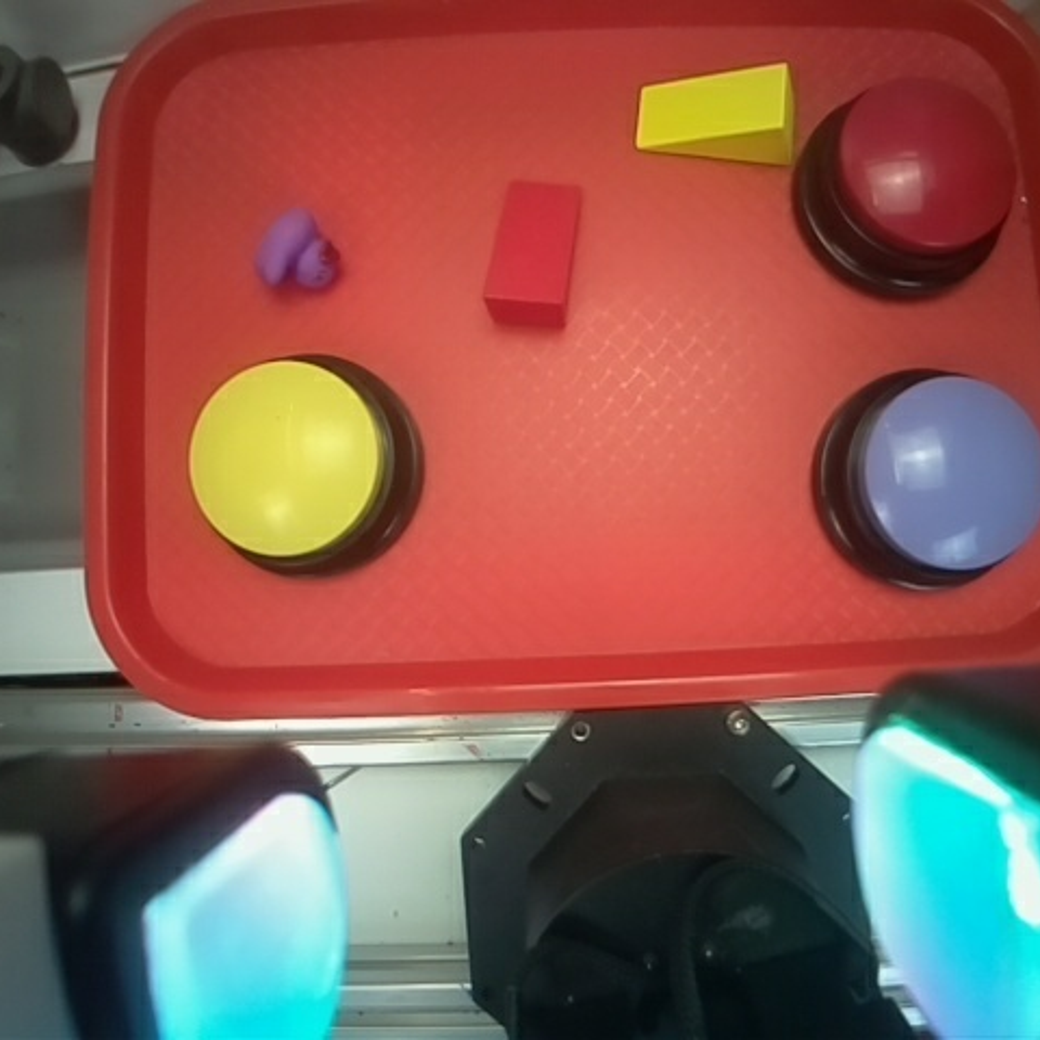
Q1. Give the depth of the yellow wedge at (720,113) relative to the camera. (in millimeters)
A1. Approximately 282 millimeters.

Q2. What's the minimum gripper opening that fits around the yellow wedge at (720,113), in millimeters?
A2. Approximately 32 millimeters.

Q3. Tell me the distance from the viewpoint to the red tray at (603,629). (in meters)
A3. Approximately 0.29 meters.

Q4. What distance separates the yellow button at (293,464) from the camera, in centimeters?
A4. Approximately 26 centimeters.

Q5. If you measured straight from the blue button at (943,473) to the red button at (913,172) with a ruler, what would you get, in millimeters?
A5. Approximately 113 millimeters.

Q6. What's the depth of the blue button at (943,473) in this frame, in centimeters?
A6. Approximately 26 centimeters.

